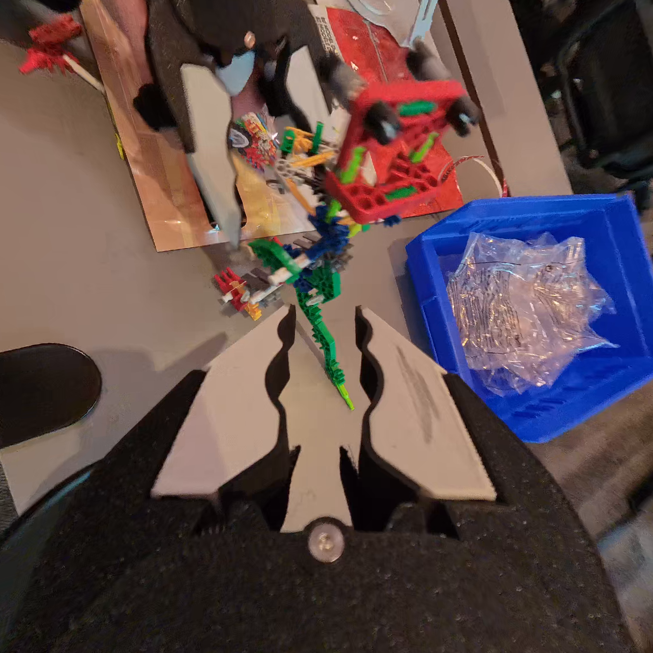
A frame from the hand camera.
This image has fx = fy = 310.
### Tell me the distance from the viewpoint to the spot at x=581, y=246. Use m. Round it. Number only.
0.36

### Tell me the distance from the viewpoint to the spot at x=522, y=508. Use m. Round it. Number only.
0.06

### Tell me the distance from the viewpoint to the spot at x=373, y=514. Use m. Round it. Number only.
0.28

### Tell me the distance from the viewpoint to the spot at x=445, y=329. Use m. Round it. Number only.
0.30

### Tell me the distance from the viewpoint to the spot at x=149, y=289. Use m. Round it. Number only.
0.26

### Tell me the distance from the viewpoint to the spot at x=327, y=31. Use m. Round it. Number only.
0.37

